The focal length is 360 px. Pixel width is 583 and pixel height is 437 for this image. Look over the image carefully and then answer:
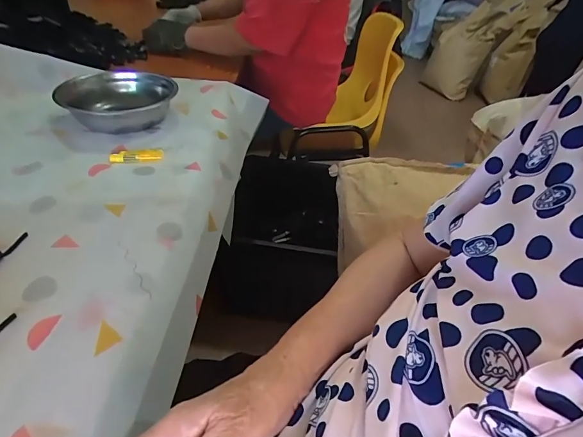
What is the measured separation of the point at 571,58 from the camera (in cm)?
122.4

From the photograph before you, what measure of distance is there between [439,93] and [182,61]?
71.25 inches

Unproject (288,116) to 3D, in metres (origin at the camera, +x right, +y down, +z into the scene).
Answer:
(-0.009, -0.312, 1.107)

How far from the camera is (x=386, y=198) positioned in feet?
2.231

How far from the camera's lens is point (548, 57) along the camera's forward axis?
128.8 centimetres

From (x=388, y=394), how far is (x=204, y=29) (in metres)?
1.017

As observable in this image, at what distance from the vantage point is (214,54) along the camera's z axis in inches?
38.51

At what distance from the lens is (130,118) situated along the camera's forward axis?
24.35 inches

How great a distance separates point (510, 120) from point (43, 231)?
107.7cm

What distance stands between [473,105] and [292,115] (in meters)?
1.794

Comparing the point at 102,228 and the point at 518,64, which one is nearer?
the point at 102,228

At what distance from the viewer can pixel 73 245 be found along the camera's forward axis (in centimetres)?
43.0

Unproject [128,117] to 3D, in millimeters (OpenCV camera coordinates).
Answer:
(-277, -172, 616)

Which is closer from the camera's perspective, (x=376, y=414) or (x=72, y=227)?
(x=376, y=414)

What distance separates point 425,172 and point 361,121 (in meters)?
0.511

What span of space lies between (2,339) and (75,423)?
0.122 metres

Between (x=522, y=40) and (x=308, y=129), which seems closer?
(x=308, y=129)

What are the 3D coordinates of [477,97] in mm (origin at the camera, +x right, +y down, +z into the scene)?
(1214, -792, 2365)

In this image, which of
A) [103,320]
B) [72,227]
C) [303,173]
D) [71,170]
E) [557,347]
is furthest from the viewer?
[303,173]

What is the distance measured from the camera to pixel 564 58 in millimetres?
1239

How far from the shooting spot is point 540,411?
13.9 cm

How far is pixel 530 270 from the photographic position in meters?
0.186

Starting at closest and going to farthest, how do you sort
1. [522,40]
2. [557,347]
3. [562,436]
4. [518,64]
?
[562,436]
[557,347]
[522,40]
[518,64]
